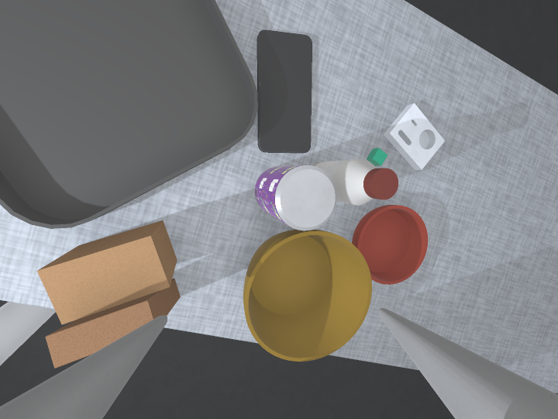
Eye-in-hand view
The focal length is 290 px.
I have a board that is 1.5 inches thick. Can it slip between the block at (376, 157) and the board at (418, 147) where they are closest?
no
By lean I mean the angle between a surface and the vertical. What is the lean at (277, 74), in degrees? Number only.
90
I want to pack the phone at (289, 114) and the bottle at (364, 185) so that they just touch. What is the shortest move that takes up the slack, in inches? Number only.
0.8
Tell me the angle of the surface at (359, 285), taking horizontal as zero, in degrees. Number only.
82
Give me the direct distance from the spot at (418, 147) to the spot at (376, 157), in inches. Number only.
2.9
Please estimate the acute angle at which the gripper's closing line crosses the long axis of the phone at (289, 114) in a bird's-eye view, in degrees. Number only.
89
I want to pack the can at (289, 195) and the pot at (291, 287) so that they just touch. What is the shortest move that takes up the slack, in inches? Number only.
0.4
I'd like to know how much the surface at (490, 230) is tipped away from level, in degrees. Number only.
0
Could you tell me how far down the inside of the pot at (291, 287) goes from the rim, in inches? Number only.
3.1
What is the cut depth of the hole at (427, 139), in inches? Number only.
0.5
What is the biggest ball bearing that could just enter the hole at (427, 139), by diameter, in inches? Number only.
1.2
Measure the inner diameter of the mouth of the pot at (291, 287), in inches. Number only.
6.0
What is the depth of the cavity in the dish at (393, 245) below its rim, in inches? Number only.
1.0
